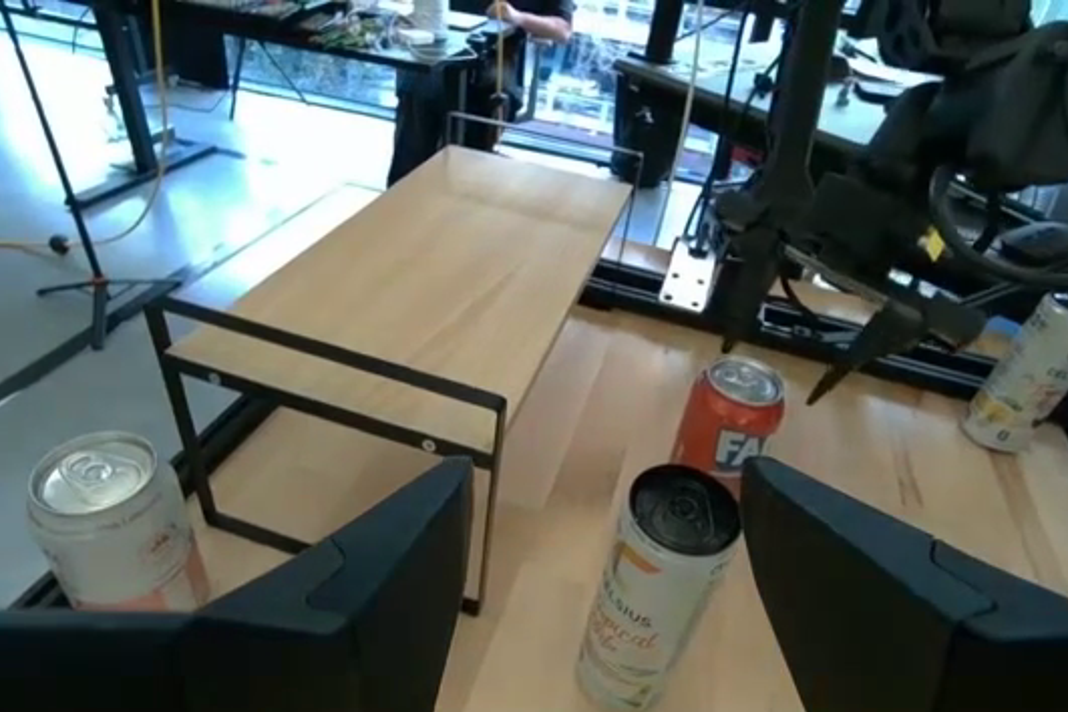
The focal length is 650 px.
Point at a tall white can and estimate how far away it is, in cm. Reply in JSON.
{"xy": [680, 519], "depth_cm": 30.1}
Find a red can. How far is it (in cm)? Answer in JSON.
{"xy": [733, 415], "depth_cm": 43.6}
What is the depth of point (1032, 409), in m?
0.580
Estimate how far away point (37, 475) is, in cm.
31.5
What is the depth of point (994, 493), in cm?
56.9
